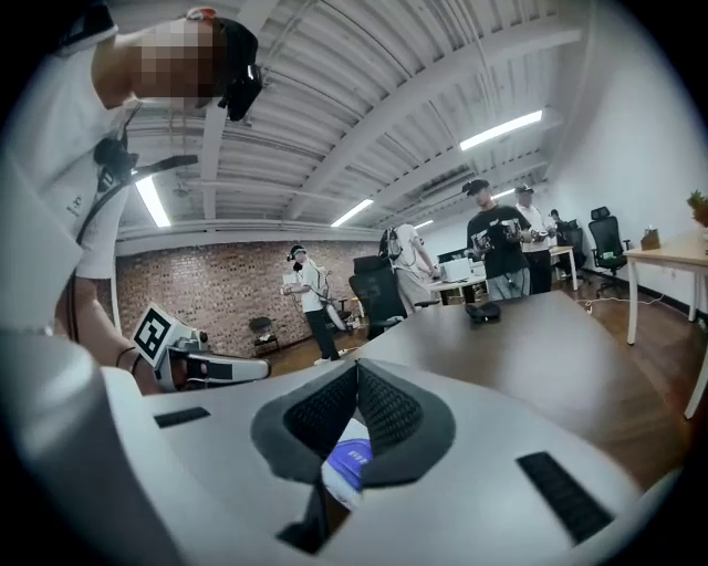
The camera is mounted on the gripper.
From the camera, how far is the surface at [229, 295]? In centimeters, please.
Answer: 276.6
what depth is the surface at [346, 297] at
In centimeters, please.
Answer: 466.6
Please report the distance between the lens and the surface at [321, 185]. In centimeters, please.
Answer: 246.7
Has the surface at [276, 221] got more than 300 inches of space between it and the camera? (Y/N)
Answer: N.
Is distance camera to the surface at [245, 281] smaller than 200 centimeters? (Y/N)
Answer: N.
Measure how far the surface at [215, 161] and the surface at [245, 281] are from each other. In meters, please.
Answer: 2.293
